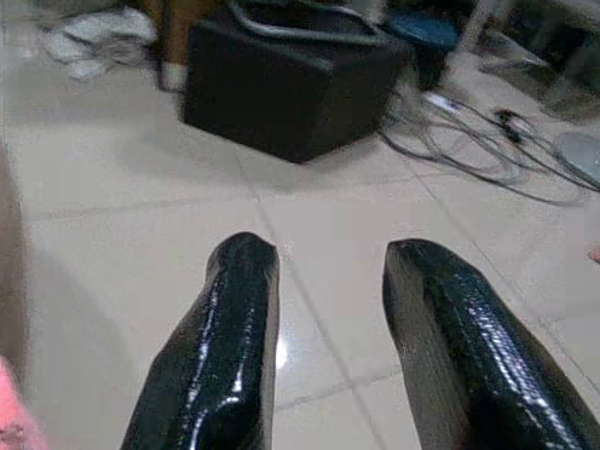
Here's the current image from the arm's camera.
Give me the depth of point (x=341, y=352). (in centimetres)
Estimated at 94.8 centimetres.
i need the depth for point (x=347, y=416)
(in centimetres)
I'd say 87.1 centimetres.
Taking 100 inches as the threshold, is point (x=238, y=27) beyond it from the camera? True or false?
False.
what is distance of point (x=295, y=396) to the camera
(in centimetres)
That's 87.2 centimetres.
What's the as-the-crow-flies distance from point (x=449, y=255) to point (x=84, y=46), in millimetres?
Close to 1573 millimetres.
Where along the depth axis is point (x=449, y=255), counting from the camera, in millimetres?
That's 85 millimetres.
